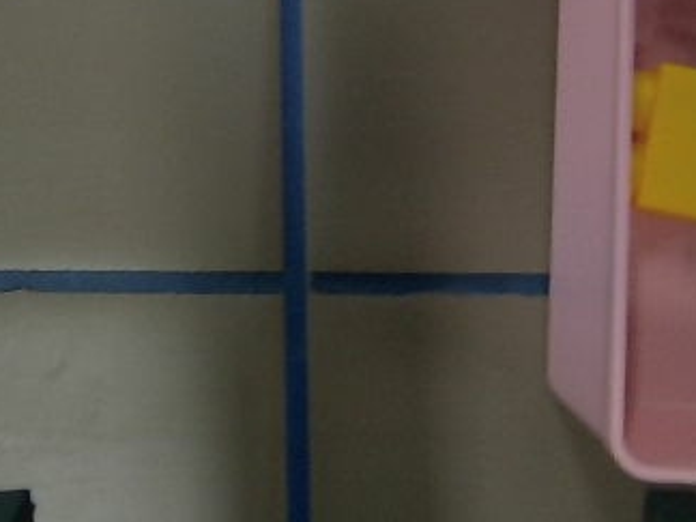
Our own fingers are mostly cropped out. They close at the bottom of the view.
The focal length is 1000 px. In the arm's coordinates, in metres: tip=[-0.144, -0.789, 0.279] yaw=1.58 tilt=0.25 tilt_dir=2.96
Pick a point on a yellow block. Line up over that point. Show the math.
Yellow block: at (688, 110)
Where the gripper would land: (273, 360)
Gap right in the picture ≈ 0.175 m
Gap up in the picture ≈ 0.101 m
Picture right, in the arm's axes = (cos(yaw), sin(yaw)) = (cos(1.58), sin(1.58)) = (-0.009, 1.000)
Picture up, in the arm's axes = (-sin(yaw), cos(yaw)) = (-1.000, -0.009)
Move = gap right * picture right + gap up * picture up = 0.175 * (-0.009, 1.000) + 0.101 * (-1.000, -0.009) = (-0.103, 0.174) m
Target = tip + move = (-0.144, -0.789) + (-0.103, 0.174) = (-0.247, -0.615) m
Length of the move = sqrt((-0.103)^2 + 0.174^2) = 0.202 m
Lined up before the move (within 0.02 m)? 0.202 >= 0.02, so no
